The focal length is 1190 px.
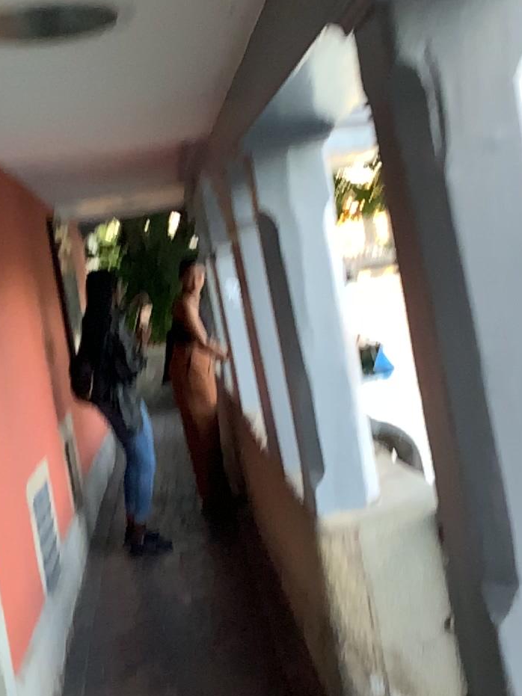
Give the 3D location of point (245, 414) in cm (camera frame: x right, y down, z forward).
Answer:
(-6, 25, 449)

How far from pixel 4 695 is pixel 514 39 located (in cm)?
281

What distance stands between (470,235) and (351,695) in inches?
87.9

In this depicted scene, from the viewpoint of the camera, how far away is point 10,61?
2.81m

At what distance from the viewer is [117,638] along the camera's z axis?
4.97 meters

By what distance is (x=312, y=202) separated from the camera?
3443 millimetres

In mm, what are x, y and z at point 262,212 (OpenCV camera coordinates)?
(5, -410, 3610)

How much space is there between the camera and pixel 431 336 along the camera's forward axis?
1767 millimetres

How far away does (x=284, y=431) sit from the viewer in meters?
4.26

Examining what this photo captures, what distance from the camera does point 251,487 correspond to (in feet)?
15.1

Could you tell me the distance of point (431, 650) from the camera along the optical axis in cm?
358

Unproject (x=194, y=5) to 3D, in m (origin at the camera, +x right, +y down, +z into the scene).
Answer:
(-0.14, -0.73, 2.53)

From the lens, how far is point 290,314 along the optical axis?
3.57 meters

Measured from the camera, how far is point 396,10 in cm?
174
